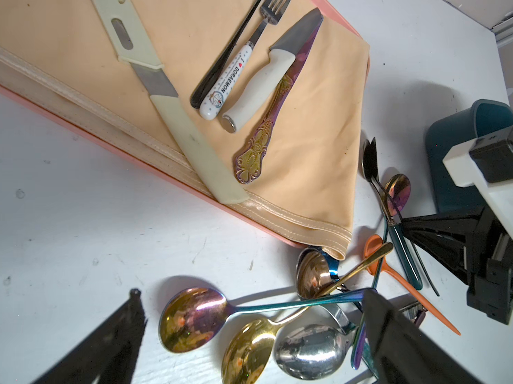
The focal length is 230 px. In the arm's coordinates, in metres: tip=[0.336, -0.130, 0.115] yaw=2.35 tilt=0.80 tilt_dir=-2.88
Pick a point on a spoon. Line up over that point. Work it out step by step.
Spoon: at (247, 354)
Spot straight below the gripper: (195, 266)
Gap right in the picture ≈ 0.039 m
Gap up in the picture ≈ -0.061 m
Picture right, in the arm's axes = (cos(yaw), sin(yaw)) = (cos(2.35), sin(2.35)) = (-0.703, 0.711)
Picture up, in the arm's axes = (-sin(yaw), cos(yaw)) = (-0.711, -0.703)
Move = gap right × picture right + gap up × picture up = 0.039 × (-0.703, 0.711) + (-0.061) × (-0.711, -0.703) = (0.016, 0.071) m
New position = tip + move = (0.336, -0.130) + (0.016, 0.071) = (0.352, -0.059) m
Length of the move = √(0.016² + 0.071²) = 0.073 m
Lined up before moving (within 0.02 m)? 0.073 ≥ 0.02, so no
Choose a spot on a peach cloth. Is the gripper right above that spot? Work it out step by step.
Peach cloth: at (31, 13)
Spot straight below the gripper: (195, 266)
Gap right in the picture ≈ -0.121 m
Gap up in the picture ≈ 0.162 m
Picture right, in the arm's axes = (cos(yaw), sin(yaw)) = (cos(2.35), sin(2.35)) = (-0.703, 0.711)
Picture up, in the arm's axes = (-sin(yaw), cos(yaw)) = (-0.711, -0.703)
Move = gap right × picture right + gap up × picture up = -0.121 × (-0.703, 0.711) + 0.162 × (-0.711, -0.703) = (-0.030, -0.200) m
New position = tip + move = (0.336, -0.130) + (-0.030, -0.200) = (0.306, -0.330) m
Length of the move = √((-0.030)² + (-0.200)²) = 0.202 m
Lined up (within 0.02 m)? 0.202 ≥ 0.02, so no
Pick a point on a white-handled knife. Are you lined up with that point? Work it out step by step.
White-handled knife: at (128, 35)
Spot straight below the gripper: (195, 266)
Gap right in the picture ≈ -0.063 m
Gap up in the picture ≈ 0.164 m
Picture right, in the arm's axes = (cos(yaw), sin(yaw)) = (cos(2.35), sin(2.35)) = (-0.703, 0.711)
Picture up, in the arm's axes = (-sin(yaw), cos(yaw)) = (-0.711, -0.703)
Move = gap right × picture right + gap up × picture up = -0.063 × (-0.703, 0.711) + 0.164 × (-0.711, -0.703) = (-0.072, -0.160) m
New position = tip + move = (0.336, -0.130) + (-0.072, -0.160) = (0.264, -0.290) m
Length of the move = √((-0.072)² + (-0.160)²) = 0.175 m
Lined up (within 0.02 m)? 0.175 ≥ 0.02, so no
